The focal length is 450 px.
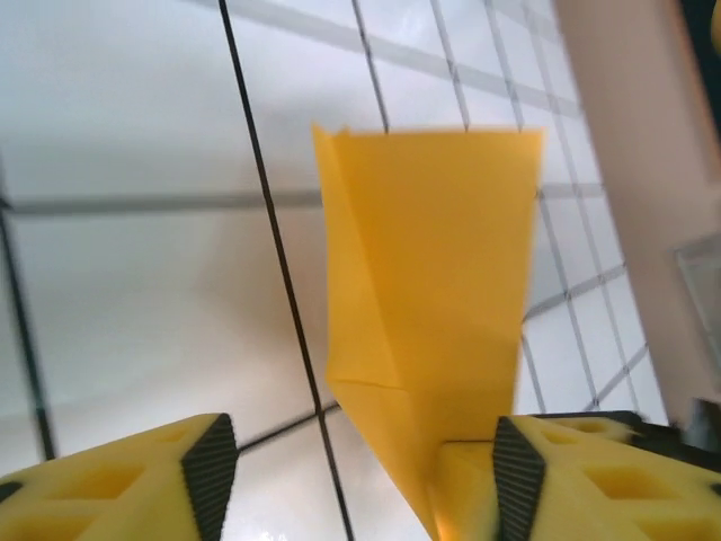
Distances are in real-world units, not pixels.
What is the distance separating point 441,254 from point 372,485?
0.13 m

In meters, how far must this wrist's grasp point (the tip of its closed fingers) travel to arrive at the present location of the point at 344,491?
0.13

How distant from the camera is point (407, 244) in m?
0.15

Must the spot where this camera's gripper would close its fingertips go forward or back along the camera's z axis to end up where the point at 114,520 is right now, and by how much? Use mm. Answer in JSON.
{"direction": "back", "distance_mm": 39}

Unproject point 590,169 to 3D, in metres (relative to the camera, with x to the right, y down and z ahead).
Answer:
(0.281, -0.125, 0.535)

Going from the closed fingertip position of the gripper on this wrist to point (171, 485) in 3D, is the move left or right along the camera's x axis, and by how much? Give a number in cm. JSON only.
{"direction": "left", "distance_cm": 2.9}

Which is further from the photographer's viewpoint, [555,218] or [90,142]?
[555,218]

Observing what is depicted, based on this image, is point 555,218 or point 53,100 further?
point 555,218

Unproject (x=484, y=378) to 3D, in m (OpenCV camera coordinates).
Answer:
(0.044, 0.037, 0.156)

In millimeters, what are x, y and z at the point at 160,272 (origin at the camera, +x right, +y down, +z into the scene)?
(-74, 0, 167)

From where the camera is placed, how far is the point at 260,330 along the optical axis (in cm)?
19.1

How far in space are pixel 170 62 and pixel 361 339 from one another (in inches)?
5.65

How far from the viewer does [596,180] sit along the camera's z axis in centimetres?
54.0

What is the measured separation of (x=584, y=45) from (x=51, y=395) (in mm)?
712

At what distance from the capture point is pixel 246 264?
0.19 metres

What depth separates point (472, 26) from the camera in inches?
15.56

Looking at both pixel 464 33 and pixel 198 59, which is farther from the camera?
pixel 464 33

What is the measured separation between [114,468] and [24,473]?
12 mm

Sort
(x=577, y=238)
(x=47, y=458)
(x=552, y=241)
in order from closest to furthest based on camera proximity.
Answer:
(x=47, y=458), (x=552, y=241), (x=577, y=238)

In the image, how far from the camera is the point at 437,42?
0.35 meters

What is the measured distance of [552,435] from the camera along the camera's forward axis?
0.259 ft

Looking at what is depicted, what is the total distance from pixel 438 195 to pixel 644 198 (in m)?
0.56

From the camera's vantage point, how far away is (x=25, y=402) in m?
0.13

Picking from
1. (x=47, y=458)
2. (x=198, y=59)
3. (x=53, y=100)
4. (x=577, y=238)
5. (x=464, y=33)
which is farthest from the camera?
(x=577, y=238)

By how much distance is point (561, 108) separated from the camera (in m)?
0.51

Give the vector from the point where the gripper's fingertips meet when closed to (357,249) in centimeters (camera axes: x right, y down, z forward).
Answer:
(-0.2, -4.2, 5.6)

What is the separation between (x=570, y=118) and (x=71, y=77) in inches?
20.43
